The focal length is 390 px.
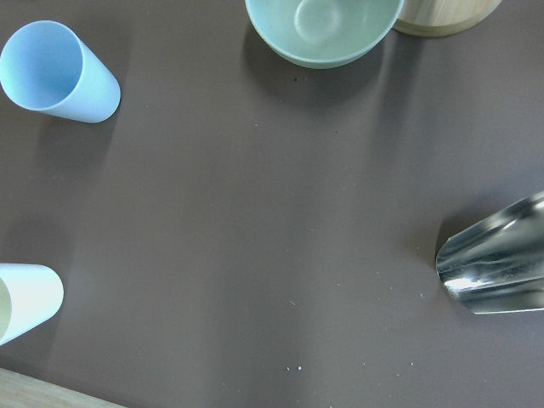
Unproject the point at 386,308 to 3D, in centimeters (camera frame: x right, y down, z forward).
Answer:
(10.5, 9.8, 36.6)

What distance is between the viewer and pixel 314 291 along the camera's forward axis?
0.374 m

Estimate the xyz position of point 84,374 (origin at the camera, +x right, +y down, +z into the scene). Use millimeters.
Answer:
(-188, 172, 392)

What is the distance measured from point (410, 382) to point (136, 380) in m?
0.262

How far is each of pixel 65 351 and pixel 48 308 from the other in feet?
0.168

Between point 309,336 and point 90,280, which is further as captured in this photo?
point 90,280

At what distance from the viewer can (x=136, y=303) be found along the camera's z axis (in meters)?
0.390

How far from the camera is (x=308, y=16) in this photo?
382mm

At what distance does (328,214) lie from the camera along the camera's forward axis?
376 mm

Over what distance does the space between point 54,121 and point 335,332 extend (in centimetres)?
35.6

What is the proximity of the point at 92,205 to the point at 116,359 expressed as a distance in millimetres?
157

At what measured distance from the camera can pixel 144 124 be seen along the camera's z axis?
400 mm

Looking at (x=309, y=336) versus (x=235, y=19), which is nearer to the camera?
(x=309, y=336)

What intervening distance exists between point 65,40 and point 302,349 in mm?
352

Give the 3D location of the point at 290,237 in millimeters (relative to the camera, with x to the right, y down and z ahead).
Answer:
(17, 34, 379)

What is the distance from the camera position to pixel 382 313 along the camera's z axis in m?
0.366

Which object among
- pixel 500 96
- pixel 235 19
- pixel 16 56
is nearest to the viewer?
pixel 16 56

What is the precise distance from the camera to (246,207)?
38.5 cm

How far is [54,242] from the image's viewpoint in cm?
40.2

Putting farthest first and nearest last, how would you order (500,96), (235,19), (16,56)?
1. (235,19)
2. (500,96)
3. (16,56)

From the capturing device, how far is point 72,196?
1.323 feet

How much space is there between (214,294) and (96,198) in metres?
0.156

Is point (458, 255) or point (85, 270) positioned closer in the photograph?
point (458, 255)
